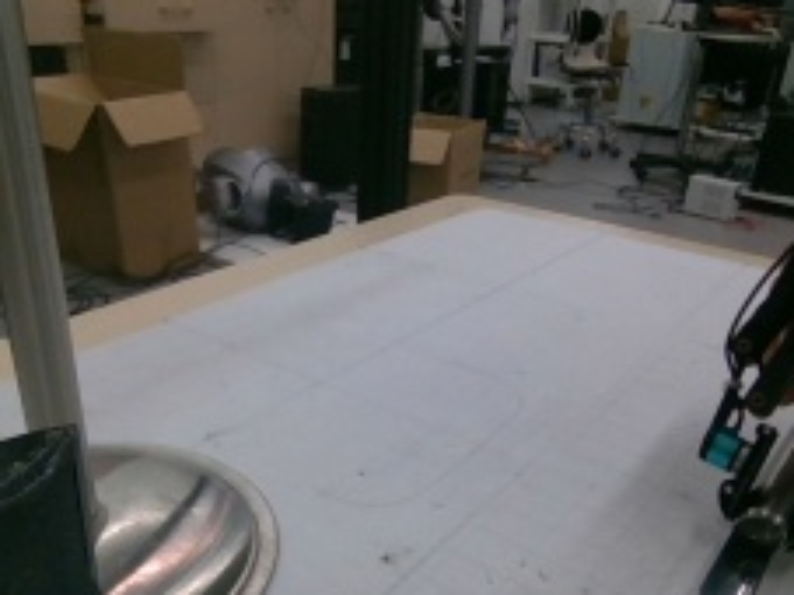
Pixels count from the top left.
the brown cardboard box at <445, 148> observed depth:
268.1 cm
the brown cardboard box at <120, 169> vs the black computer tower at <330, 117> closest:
the brown cardboard box
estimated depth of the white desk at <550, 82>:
447.6 cm
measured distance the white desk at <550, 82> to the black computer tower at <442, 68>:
110.4 cm
